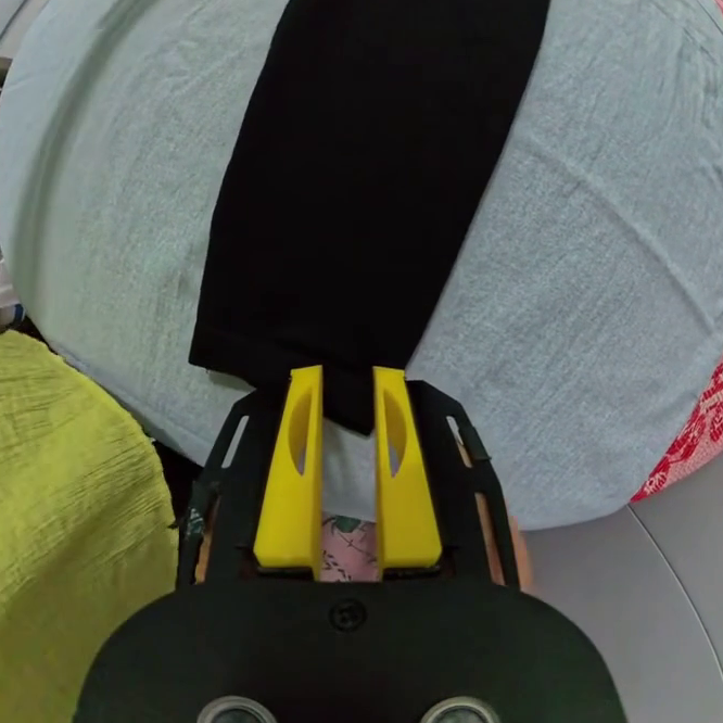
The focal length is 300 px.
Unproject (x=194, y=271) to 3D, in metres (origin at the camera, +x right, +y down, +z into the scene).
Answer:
(-0.135, -0.075, 0.221)

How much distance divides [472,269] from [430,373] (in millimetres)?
83

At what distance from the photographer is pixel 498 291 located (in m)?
0.206

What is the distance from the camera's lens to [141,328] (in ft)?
0.786

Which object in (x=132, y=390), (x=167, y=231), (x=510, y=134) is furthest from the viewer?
(x=132, y=390)

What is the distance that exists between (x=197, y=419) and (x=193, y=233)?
0.167 meters

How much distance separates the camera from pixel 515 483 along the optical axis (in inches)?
9.83

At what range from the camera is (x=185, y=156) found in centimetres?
19.4

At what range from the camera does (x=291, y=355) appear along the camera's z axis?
0.225 m

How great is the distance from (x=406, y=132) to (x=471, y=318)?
0.139 m

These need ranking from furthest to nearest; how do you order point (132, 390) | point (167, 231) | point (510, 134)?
point (132, 390), point (167, 231), point (510, 134)

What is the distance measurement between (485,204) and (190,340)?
0.256m

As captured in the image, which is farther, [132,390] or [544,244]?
[132,390]

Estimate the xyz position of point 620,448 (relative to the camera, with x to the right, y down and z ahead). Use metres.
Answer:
(0.259, 0.081, 0.228)

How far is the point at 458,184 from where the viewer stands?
18.2 cm

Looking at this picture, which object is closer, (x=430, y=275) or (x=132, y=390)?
(x=430, y=275)

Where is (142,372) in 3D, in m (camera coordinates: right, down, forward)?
(-0.216, 0.008, 0.253)

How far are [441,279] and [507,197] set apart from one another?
0.080m

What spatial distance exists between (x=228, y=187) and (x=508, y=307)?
226 mm

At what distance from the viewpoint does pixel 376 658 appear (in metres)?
0.035

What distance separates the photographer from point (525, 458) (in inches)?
9.49

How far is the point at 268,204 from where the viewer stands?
196 mm

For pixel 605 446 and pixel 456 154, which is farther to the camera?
pixel 605 446
